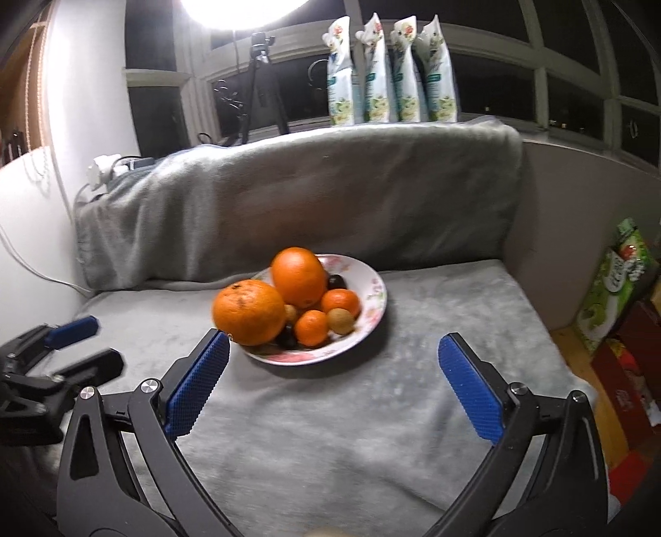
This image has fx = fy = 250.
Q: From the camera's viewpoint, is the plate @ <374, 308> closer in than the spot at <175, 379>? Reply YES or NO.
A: NO
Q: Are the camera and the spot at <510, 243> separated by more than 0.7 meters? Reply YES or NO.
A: NO
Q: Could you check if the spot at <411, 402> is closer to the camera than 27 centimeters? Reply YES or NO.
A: YES
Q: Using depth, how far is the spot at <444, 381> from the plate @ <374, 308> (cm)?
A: It's about 10.5 centimeters.
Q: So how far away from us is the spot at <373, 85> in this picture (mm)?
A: That's 375 millimeters.
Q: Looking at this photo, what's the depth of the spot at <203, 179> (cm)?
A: Somewhere near 29.3 centimeters.
